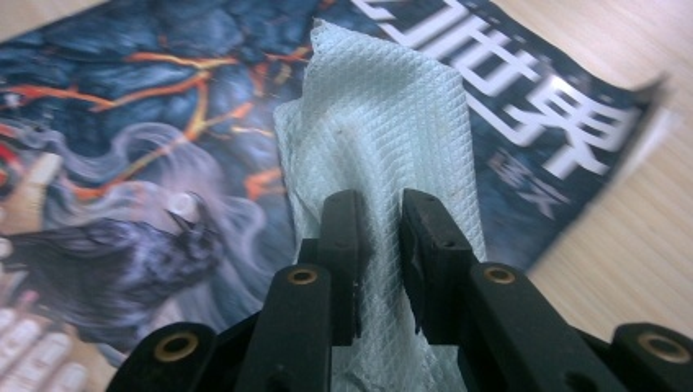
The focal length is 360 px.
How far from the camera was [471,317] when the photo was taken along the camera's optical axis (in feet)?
0.22

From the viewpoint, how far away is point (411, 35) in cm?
15.3

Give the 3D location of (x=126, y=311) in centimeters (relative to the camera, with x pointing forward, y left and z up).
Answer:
(10.1, 6.3, -3.3)

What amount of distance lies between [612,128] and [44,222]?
207 millimetres

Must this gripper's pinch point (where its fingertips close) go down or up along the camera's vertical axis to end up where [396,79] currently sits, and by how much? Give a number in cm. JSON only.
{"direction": "up", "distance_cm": 4.1}

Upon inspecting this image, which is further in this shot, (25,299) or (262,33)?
(262,33)

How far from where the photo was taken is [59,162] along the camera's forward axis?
4.57 inches

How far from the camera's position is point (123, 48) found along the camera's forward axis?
0.14 m

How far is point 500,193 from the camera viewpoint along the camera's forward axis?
0.418 feet

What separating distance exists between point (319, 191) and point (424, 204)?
0.095ft

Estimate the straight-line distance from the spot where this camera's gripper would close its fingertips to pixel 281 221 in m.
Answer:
0.03

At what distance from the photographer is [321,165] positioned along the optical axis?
0.331 feet

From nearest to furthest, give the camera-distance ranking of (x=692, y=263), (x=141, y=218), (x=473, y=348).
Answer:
(x=473, y=348), (x=141, y=218), (x=692, y=263)

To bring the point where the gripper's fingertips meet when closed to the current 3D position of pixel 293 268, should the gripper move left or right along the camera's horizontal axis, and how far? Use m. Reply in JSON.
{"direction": "left", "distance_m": 0.019}

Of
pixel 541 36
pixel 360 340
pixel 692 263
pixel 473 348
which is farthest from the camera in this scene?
pixel 541 36

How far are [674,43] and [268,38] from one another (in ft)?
0.67

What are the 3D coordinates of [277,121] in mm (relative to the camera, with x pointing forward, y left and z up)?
(127, 24, 27)

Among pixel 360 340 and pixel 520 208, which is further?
pixel 520 208

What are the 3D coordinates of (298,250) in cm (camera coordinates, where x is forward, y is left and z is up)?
(11.1, 1.5, -1.7)

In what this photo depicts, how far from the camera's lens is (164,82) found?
132 millimetres

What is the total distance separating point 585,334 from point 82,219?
135mm

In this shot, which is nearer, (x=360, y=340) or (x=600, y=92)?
(x=360, y=340)

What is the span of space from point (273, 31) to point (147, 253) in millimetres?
99

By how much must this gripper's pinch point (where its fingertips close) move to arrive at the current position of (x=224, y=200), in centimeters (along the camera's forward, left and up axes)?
(0.4, 4.9, 0.5)

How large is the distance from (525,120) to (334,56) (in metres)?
0.09

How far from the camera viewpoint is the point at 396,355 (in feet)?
0.29

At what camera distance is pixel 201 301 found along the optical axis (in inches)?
4.11
